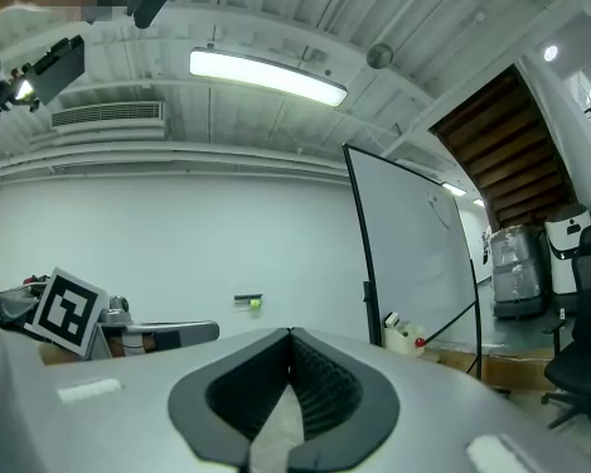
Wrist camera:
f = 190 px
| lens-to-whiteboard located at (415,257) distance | 0.81 meters |
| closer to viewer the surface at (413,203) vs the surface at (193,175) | The surface at (413,203) |
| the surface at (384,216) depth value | 0.78 meters |
